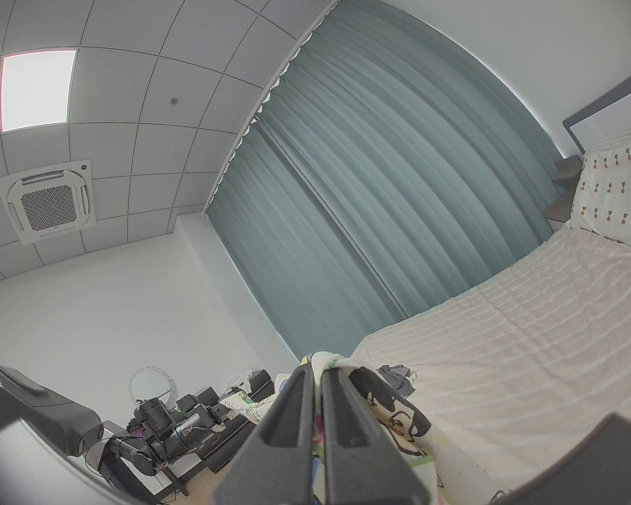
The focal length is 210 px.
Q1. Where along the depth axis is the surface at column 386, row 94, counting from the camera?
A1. ~53.5 in

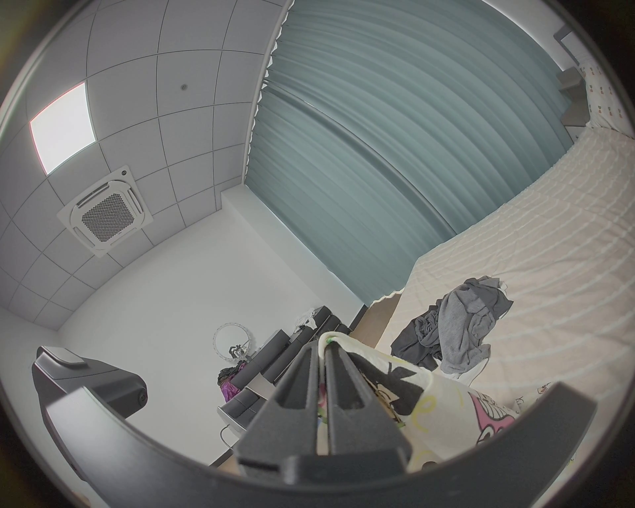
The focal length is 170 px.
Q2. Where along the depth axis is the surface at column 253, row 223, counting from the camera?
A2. ~97.2 in

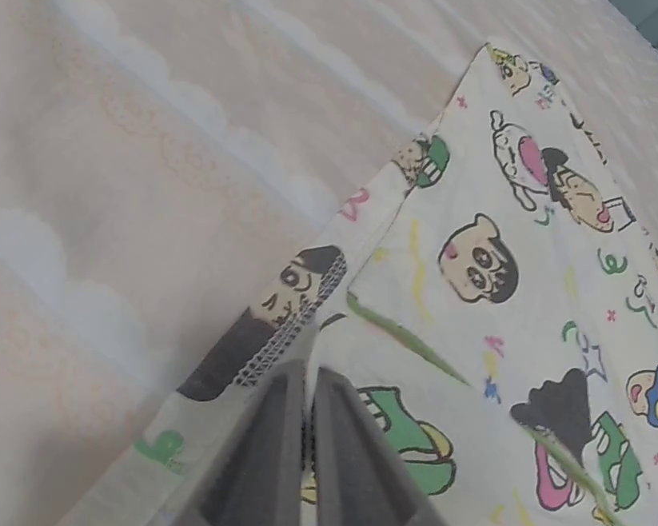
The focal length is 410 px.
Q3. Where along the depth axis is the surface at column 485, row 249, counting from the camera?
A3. ~7.1 in

